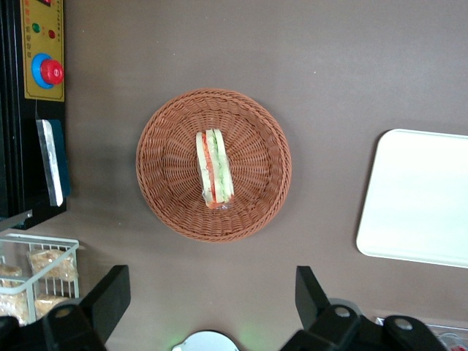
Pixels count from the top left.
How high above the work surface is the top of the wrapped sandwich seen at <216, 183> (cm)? 11.9
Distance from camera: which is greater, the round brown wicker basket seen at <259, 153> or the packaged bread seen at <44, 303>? packaged bread
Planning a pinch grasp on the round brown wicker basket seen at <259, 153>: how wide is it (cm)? 28.8
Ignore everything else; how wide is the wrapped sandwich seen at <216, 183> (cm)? 5.1
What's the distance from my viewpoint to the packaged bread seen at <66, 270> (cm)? 63.3
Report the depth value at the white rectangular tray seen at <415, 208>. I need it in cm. 56.5
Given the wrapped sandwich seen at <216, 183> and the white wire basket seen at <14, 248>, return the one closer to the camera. wrapped sandwich
